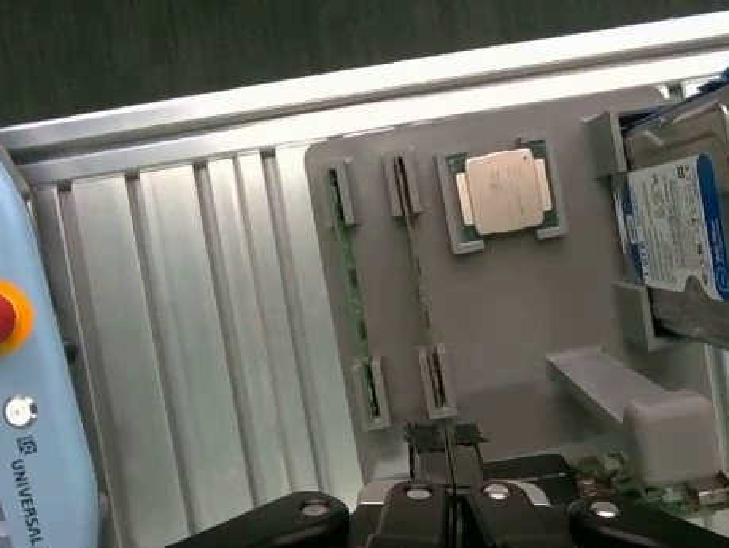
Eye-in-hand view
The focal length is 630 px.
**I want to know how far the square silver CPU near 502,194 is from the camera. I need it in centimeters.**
It's roughly 33.4 centimeters from the lens.

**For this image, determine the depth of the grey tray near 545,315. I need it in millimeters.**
It's 350 millimeters away.

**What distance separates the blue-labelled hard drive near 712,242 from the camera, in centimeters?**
About 23.7 centimeters.

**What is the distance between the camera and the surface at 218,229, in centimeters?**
Its depth is about 36.9 centimeters.

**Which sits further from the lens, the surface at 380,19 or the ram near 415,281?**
My answer is the surface at 380,19.

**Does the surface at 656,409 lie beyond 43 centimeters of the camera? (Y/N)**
N

